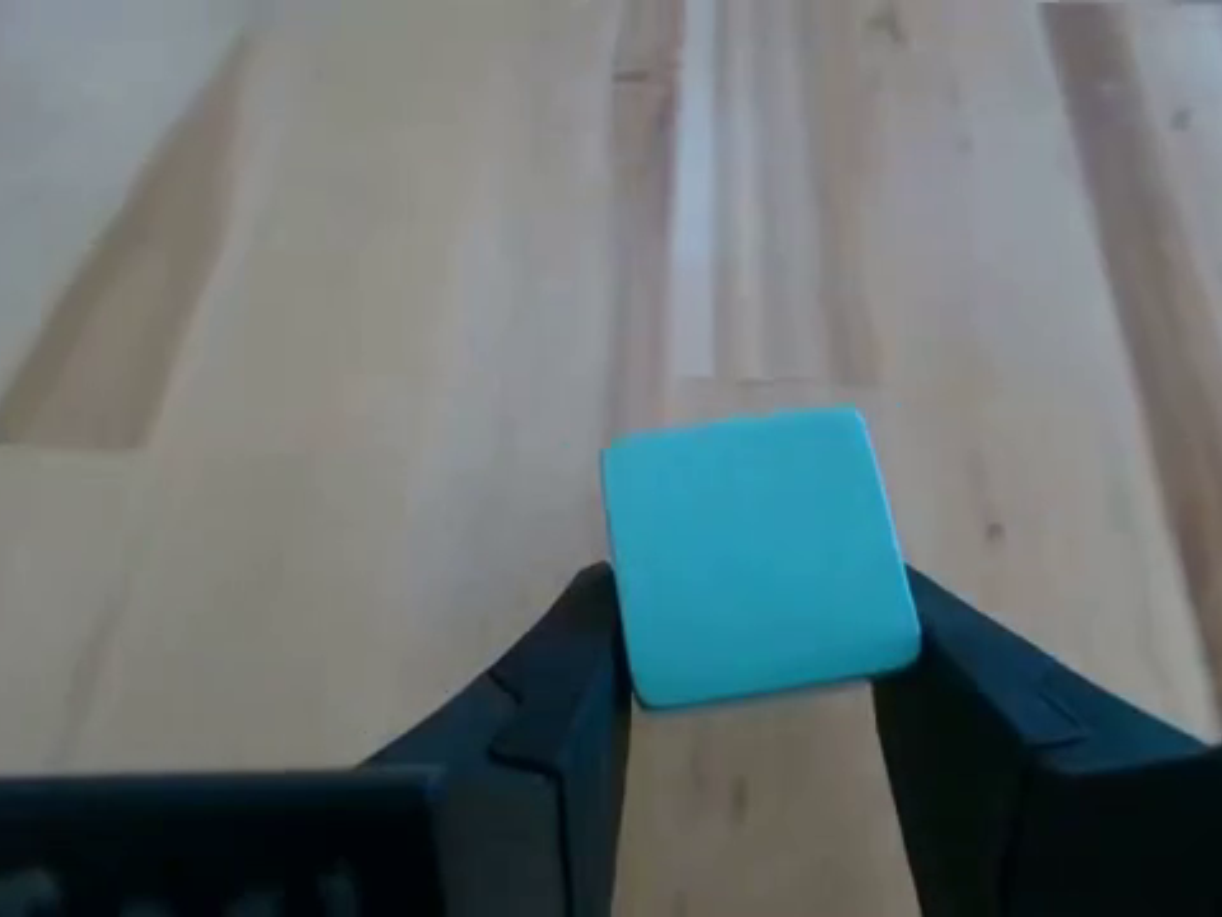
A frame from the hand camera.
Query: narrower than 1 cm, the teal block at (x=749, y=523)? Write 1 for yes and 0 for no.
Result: 0
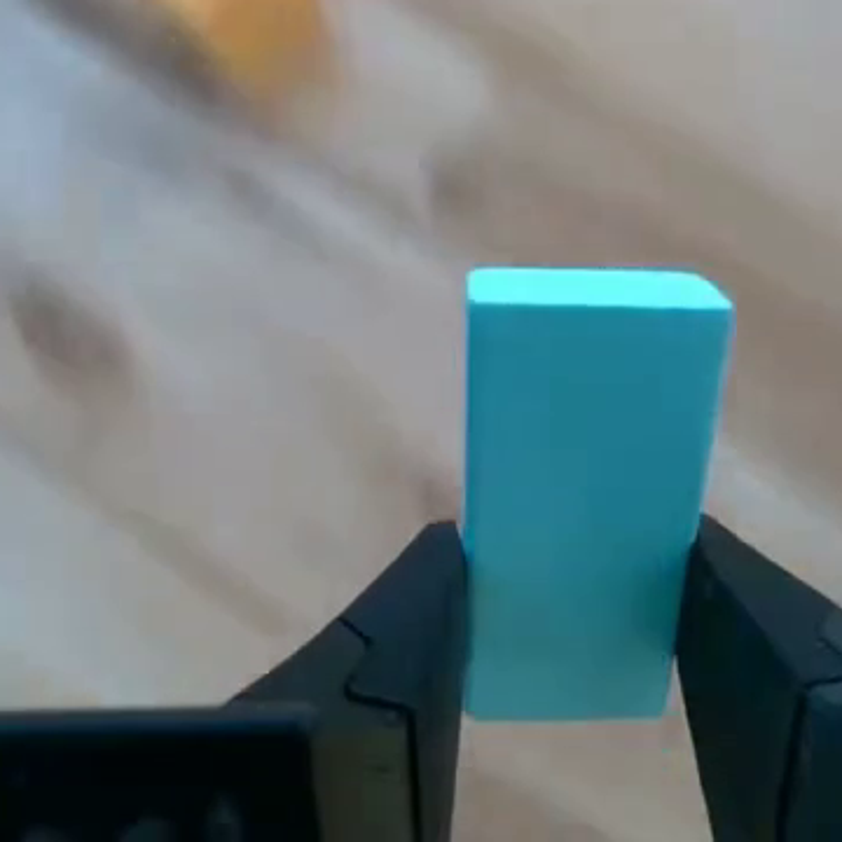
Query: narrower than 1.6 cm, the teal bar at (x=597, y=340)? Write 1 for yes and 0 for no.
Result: 0
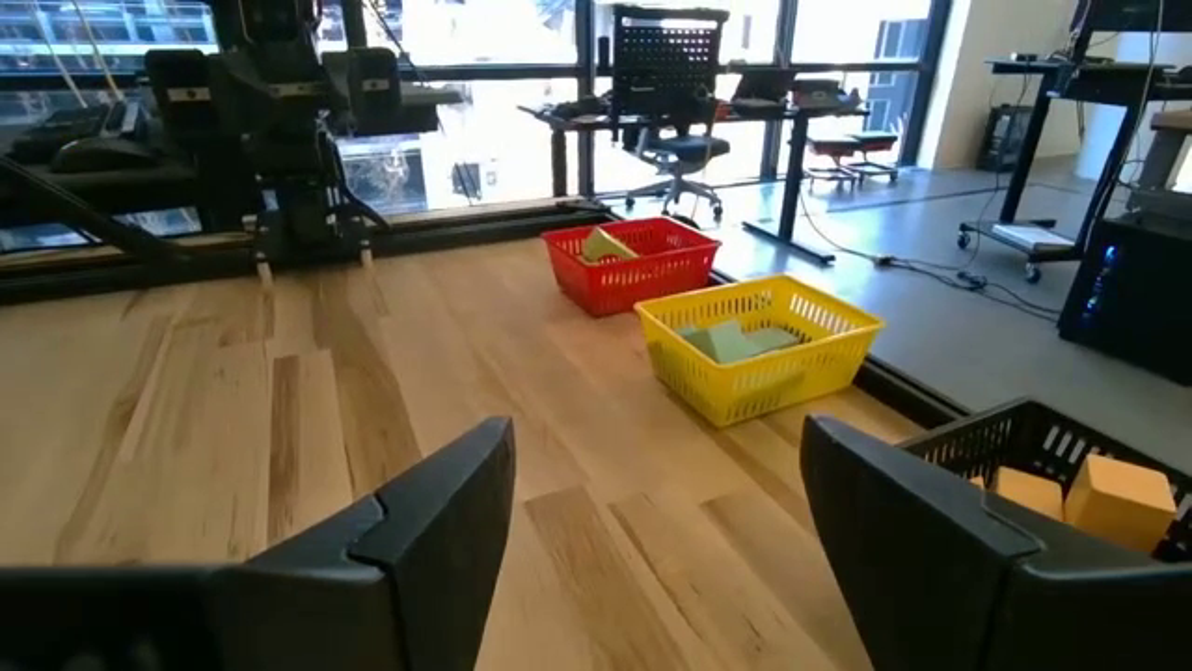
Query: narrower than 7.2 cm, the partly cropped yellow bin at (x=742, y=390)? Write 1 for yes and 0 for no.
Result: 0
